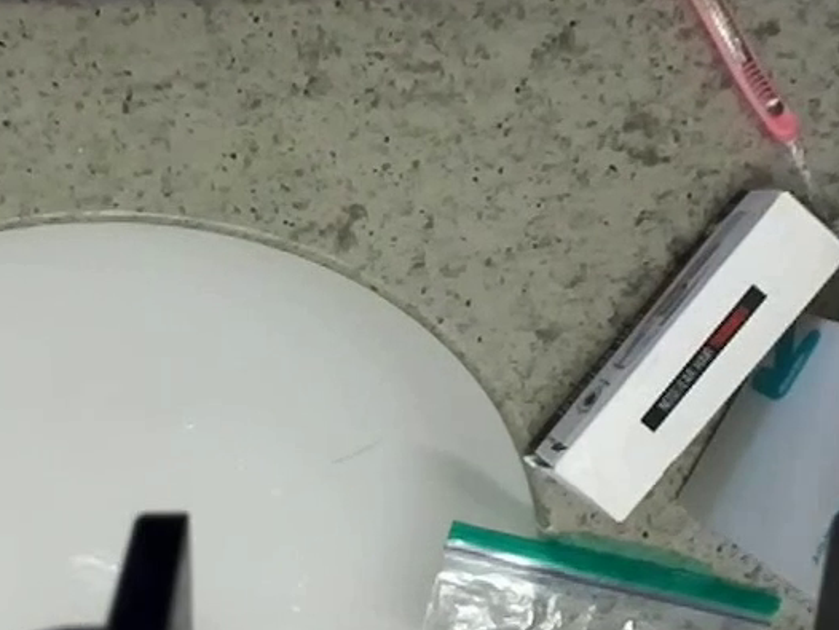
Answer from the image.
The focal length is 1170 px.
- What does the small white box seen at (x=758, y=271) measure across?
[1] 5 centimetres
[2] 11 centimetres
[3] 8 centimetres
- 1
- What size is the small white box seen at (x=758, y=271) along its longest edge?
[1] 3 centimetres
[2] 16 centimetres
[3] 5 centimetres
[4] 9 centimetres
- 2
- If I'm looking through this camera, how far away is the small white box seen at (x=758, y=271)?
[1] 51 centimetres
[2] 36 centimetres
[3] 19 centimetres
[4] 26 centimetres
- 1
